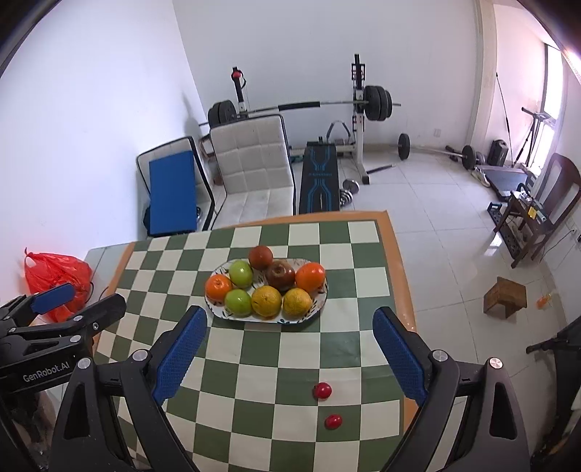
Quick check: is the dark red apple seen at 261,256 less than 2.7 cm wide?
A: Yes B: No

B: No

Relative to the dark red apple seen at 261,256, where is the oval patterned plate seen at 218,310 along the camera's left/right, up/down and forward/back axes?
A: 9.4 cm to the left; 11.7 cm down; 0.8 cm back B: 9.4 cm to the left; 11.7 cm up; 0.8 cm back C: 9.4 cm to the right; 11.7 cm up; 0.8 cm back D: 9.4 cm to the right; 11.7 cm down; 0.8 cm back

A: 9.4 cm to the left; 11.7 cm down; 0.8 cm back

